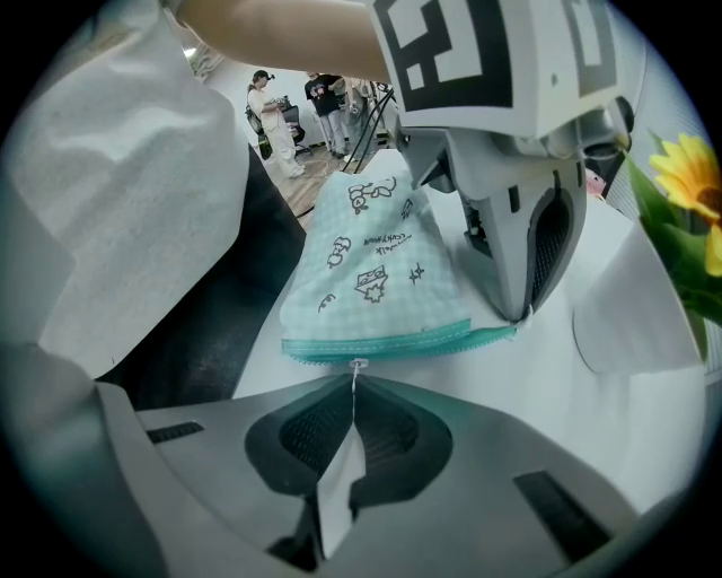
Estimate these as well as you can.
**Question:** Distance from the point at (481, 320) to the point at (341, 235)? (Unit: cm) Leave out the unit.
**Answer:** 12.3

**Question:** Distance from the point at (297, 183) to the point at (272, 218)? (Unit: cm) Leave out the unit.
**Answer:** 200.6

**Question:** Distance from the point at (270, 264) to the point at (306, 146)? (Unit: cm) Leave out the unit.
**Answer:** 294.6

